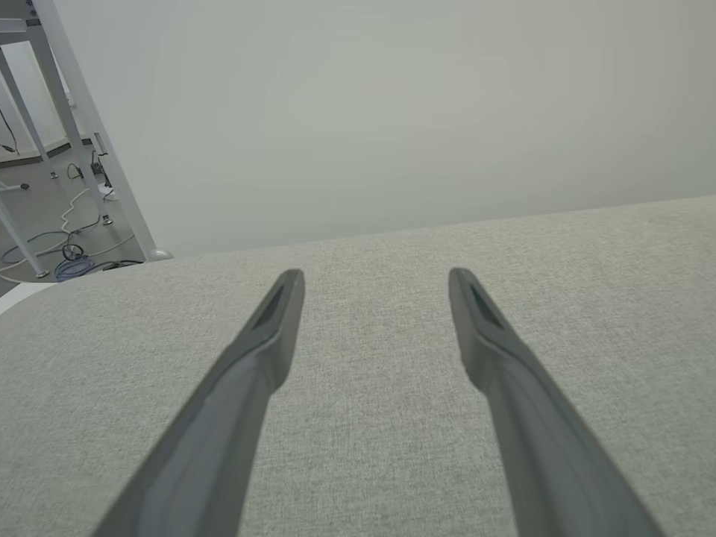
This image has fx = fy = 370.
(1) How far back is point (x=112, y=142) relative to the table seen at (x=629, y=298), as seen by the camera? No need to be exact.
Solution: 29 centimetres
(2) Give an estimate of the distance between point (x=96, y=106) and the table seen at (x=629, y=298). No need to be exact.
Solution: 69 centimetres
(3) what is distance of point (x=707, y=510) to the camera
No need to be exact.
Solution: 15 centimetres
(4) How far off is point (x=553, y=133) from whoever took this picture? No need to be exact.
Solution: 57 centimetres
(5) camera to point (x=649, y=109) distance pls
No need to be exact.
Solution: 55 centimetres
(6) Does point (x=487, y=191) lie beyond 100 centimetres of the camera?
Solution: nope
